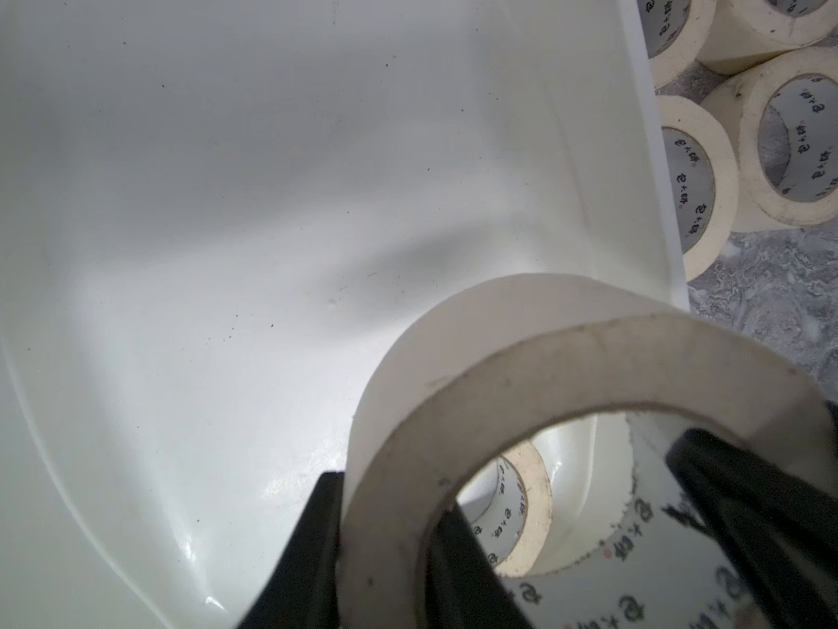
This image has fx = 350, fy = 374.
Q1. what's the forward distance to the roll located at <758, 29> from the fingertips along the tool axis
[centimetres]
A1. 21.1

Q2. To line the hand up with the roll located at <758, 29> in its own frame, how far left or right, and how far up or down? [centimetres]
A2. 24.3 to the right, then 12.9 up

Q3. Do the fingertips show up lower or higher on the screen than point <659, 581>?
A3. higher

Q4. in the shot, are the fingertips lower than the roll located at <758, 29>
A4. yes

